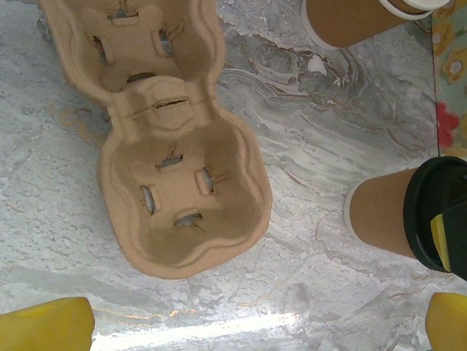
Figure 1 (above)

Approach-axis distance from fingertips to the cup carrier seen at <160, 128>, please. 0.132 metres
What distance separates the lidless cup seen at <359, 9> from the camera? 0.251 metres
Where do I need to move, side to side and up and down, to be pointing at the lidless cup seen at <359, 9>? right: 0.077 metres and up: 0.086 metres
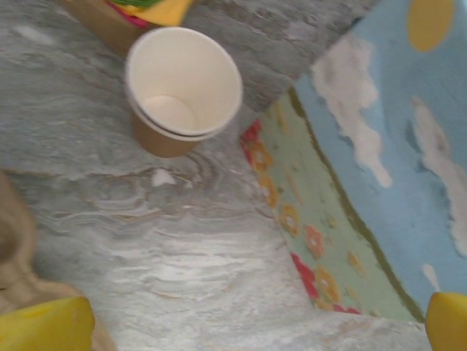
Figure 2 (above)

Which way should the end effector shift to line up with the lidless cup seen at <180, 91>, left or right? left
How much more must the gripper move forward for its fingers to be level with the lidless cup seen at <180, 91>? 0.266 metres
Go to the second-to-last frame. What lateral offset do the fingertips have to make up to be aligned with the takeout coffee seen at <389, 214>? right: 0.101 metres
